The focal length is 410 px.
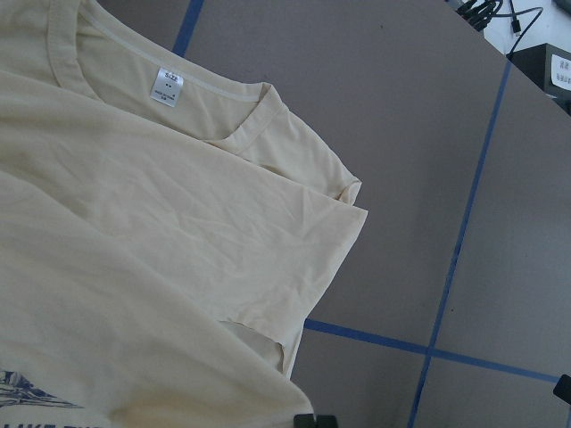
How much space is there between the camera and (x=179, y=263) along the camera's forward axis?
1.114ft

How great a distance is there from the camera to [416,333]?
1.635 feet

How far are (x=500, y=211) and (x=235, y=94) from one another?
1.344ft

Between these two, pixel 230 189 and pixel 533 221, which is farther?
pixel 533 221

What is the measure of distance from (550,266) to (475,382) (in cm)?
23.1

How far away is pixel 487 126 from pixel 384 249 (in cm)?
23.3

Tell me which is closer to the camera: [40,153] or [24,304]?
[24,304]

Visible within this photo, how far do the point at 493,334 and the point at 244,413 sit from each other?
0.482 metres

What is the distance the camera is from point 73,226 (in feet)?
0.765

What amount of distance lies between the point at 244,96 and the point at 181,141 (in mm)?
73

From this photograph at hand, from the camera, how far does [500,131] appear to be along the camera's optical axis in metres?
0.559

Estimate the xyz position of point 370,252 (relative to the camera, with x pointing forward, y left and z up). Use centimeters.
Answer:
(45.5, -9.3, -4.0)

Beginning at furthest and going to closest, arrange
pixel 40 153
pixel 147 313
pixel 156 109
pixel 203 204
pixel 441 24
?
pixel 441 24, pixel 203 204, pixel 156 109, pixel 40 153, pixel 147 313

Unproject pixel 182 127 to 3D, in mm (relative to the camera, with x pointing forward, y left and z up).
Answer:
(341, 85, 73)

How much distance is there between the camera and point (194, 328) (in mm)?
223

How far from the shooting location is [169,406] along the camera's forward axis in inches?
9.03

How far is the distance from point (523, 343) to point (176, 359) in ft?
1.910

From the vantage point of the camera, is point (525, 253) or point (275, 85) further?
point (525, 253)

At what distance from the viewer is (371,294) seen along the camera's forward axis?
45.8 cm

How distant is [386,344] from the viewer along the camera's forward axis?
0.474 metres

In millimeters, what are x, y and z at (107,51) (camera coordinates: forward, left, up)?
(308, 133, 123)

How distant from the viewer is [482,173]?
0.545 metres

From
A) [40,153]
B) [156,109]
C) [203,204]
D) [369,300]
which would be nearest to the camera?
[40,153]
